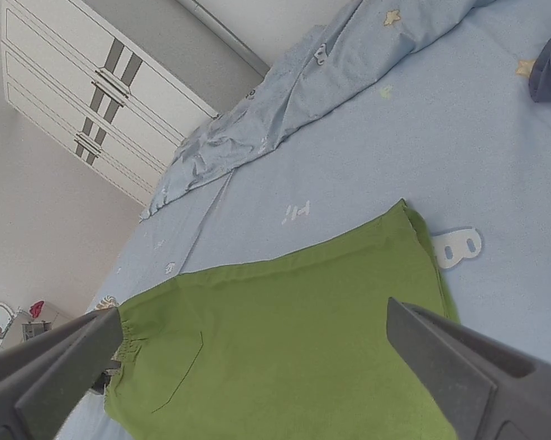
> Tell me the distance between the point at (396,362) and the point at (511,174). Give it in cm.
Estimated: 17.3 centimetres.
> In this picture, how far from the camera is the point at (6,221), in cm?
About 248.5 centimetres from the camera.
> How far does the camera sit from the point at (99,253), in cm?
Close to 308.1 centimetres.
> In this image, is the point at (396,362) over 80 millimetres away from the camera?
Yes.
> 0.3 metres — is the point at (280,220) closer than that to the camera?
No.
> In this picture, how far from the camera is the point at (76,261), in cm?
Approximately 291.8 centimetres.
